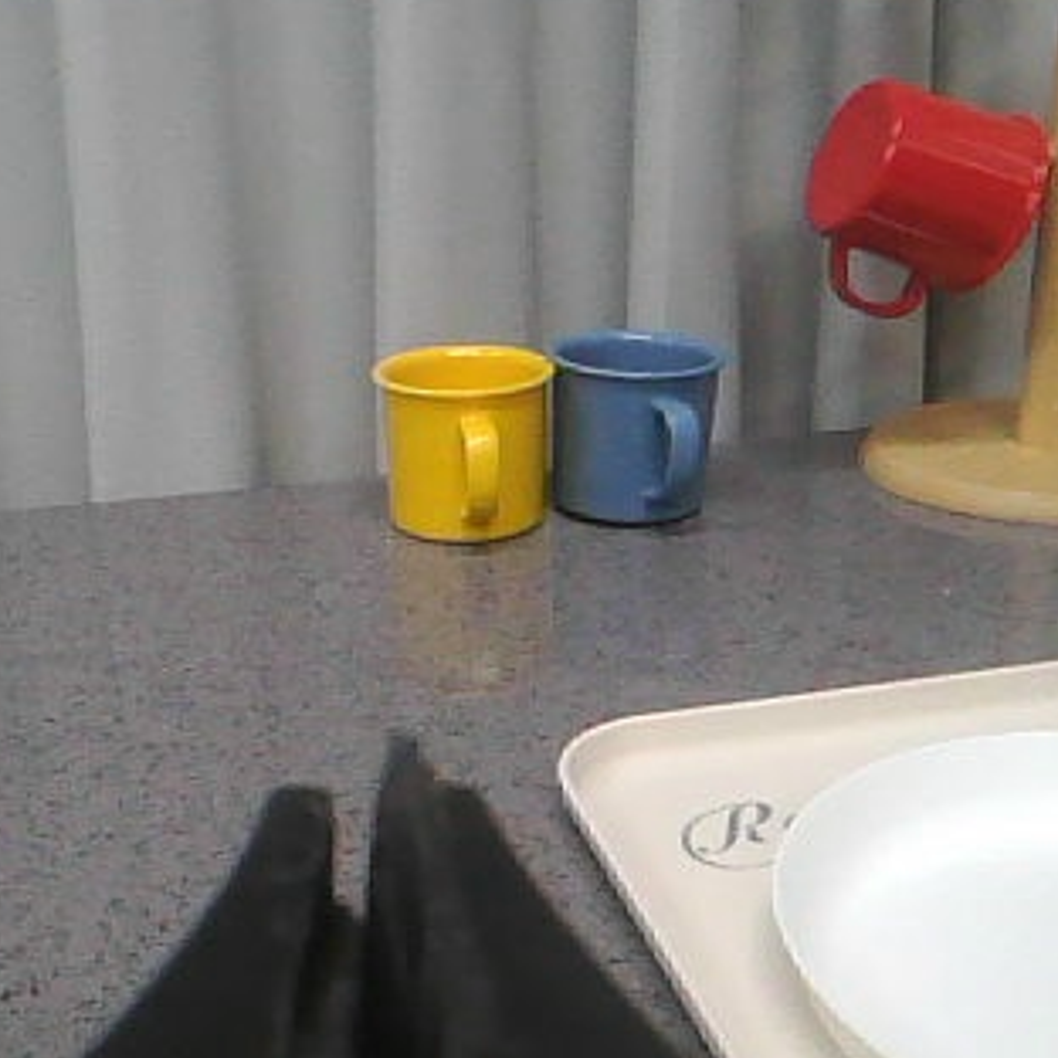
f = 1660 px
If this picture were rotated 180 degrees, would the blue mug at (x=632, y=388) end up to the right or left of the wooden mug tree?
Answer:
right
From the camera's spot, on which side of the yellow mug at (x=466, y=405) should I tell someone to look for the wooden mug tree, right or left?
Answer:
right
In this frame rotated by 180 degrees, is the red mug at (x=927, y=178) to the left or right of the blue mug at (x=632, y=388)?
Answer:
left
In pixel coordinates with the origin at the top-left and y increasing downward, which has the larger y value: the blue mug at (x=632, y=388) or the red mug at (x=927, y=178)?
Answer:
the blue mug
To move the view from the yellow mug at (x=466, y=405) over to the red mug at (x=927, y=178), should the frame pan left or right?
Answer:
right
If you spun the picture half a turn, which of the wooden mug tree or the red mug at (x=927, y=178) would sit lower in the frame?
Answer:
the red mug
